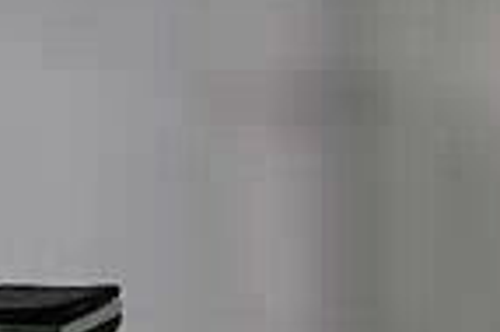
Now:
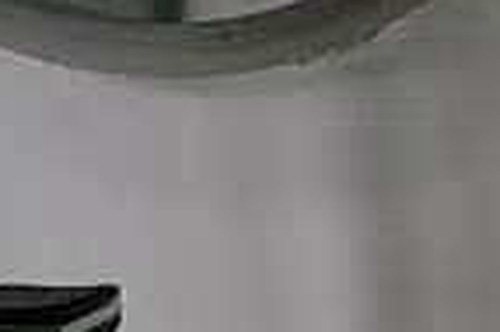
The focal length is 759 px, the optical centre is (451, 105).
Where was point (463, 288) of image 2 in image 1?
[431, 199]
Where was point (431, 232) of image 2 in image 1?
[399, 131]
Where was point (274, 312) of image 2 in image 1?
[206, 210]
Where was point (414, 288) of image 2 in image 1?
[374, 194]
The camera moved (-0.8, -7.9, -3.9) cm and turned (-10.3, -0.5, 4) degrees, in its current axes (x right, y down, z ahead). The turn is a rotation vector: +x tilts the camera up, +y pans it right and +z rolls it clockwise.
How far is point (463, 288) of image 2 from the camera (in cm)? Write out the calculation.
Match in image 1: (431, 199)
Lens distortion: small
With the camera's turn undone = (431, 199) rotated by (10.3, 0.5, -4) degrees = (440, 63)
Parallax in y = 63 - 288 = -225 px
Pixels from centre = 63 - 105 = -42 px
Depth = (focal length * move down - pixels from centre * move ahead) / parallax = (759 * (-7.9) - (-42) * (-3.9)) / (-225) = (-5996.1 - 163.8) / (-225) = -6159.9 / (-225) = 27.4 cm
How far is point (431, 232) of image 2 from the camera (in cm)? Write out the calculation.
Match in image 1: (399, 131)
Lens distortion: small
With the camera's turn undone = (399, 131) rotated by (10.3, 0.5, -4) degrees = (402, -3)
Parallax in y = -3 - 232 = -235 px
Pixels from centre = -3 - 105 = -108 px
Depth = (focal length * move down - pixels from centre * move ahead) / parallax = (759 * (-7.9) - (-108) * (-3.9)) / (-235) = (-5996.1 - 421.2) / (-235) = -6417.3 / (-235) = 27.3 cm
